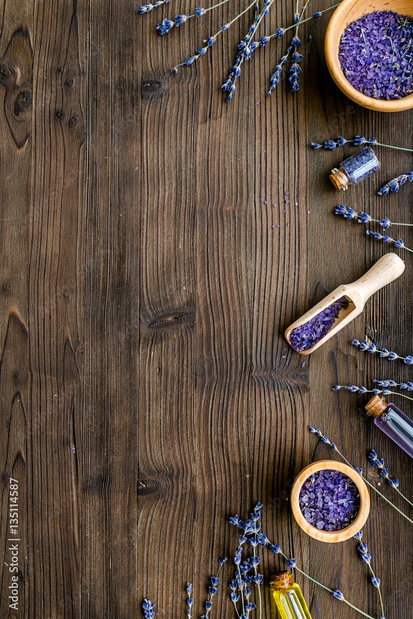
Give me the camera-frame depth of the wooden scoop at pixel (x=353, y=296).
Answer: 52.4 centimeters
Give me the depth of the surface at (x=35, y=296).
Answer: 55.9 centimeters
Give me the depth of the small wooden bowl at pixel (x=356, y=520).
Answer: 51.2 centimeters
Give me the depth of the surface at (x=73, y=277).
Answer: 55.8 centimeters
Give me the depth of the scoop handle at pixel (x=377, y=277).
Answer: 53.0 centimeters
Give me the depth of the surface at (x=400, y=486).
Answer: 55.6 centimeters
